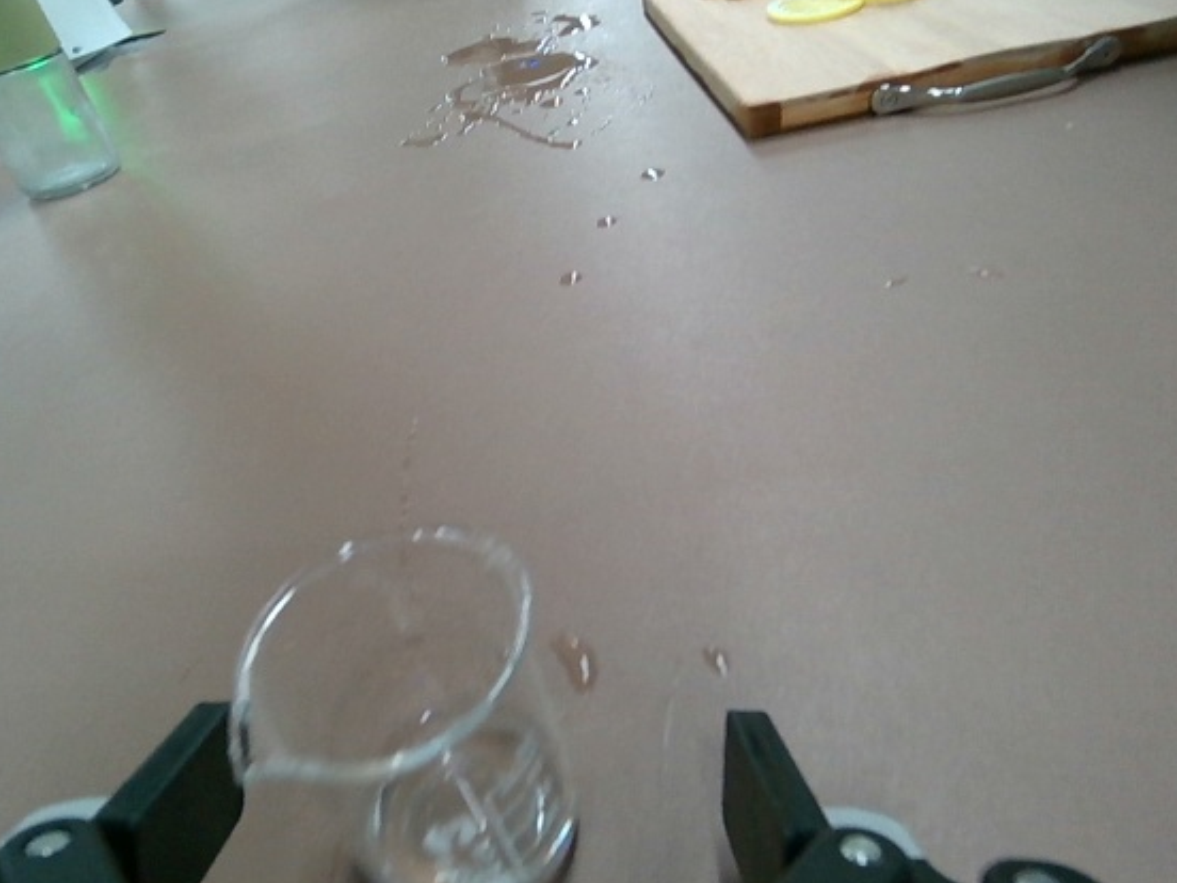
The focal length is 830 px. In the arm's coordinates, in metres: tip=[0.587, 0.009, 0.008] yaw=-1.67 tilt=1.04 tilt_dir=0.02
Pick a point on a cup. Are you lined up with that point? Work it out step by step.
Cup: at (391, 689)
Going straight down, the gripper lands at: (506, 761)
Error right in the picture ≈ -0.028 m
Error up in the picture ≈ 0.022 m
Picture right, in the arm's axes = (cos(yaw), sin(yaw)) = (cos(-1.67), sin(-1.67)) = (-0.099, -0.995)
Picture up, in the arm's axes = (-sin(yaw), cos(yaw)) = (0.995, -0.099)
Move = error right × picture right + error up × picture up = -0.028 × (-0.099, -0.995) + 0.022 × (0.995, -0.099) = (0.025, 0.026) m
New position = tip + move = (0.587, 0.009) + (0.025, 0.026) = (0.612, 0.035) m
Distance to move = √(0.025² + 0.026²) = 0.036 m
Lined up (within 0.02 m)? 0.036 ≥ 0.02, so no
